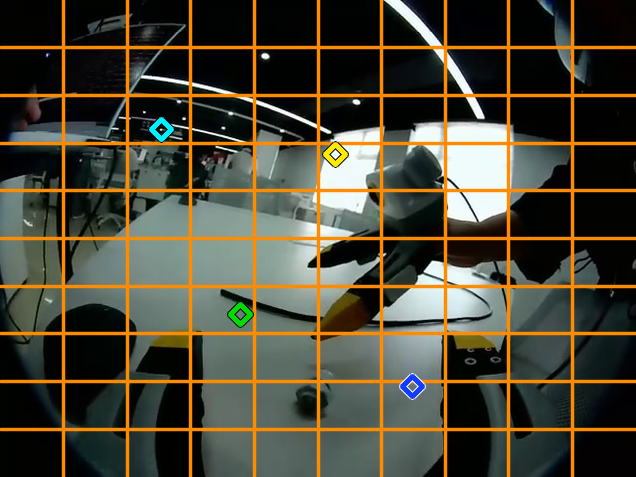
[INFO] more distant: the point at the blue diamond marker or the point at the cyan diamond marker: The point at the cyan diamond marker
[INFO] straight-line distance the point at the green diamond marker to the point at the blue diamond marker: 8 inches
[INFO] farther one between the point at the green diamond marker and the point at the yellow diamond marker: The point at the yellow diamond marker
